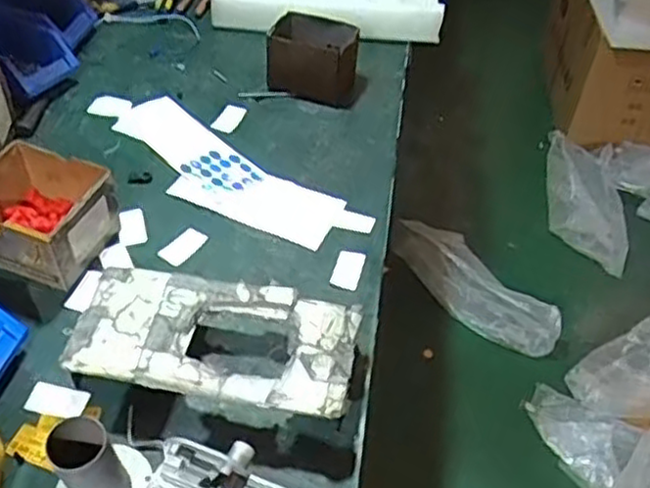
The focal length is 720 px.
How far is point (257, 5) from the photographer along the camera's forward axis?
1290 millimetres

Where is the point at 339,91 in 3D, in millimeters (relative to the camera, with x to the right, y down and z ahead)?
(24, -253, 1188)

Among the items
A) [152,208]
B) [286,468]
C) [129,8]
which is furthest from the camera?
[129,8]

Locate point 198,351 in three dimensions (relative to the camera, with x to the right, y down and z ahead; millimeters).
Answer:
(-151, 128, 856)

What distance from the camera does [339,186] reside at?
1.055m

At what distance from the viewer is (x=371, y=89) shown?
121.3cm

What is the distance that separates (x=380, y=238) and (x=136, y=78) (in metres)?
0.504

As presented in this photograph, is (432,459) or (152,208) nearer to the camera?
(152,208)

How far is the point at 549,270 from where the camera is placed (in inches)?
79.23

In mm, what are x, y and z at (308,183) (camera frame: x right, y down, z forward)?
(-24, -89, 1056)

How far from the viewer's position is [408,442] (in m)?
1.577

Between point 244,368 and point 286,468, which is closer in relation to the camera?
point 286,468

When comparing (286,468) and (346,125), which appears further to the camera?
(346,125)

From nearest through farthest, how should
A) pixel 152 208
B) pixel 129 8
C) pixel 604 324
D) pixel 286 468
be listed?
1. pixel 286 468
2. pixel 152 208
3. pixel 129 8
4. pixel 604 324

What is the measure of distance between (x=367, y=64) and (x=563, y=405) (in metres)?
0.934

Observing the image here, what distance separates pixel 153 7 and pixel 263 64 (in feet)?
0.872

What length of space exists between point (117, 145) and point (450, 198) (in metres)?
1.226

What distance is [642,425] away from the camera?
5.261 feet

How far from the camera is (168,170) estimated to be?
1065 millimetres

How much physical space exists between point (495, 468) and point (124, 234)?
1004 millimetres

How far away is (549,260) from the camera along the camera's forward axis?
201.6cm

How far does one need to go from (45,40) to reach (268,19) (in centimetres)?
37.9

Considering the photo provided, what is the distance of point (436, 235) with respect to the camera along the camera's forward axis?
182.7cm
